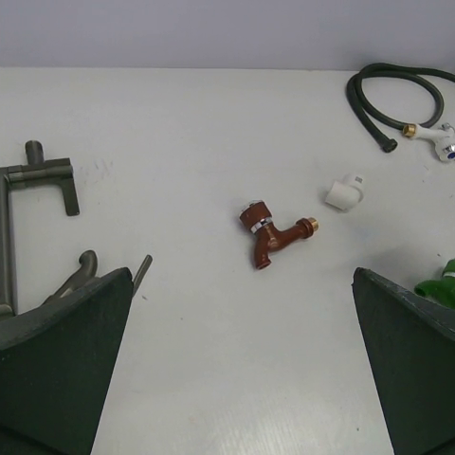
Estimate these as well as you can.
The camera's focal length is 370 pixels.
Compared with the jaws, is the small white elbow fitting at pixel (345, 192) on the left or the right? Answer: right
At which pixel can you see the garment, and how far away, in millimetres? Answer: not in this picture
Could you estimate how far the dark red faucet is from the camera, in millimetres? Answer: 467 mm
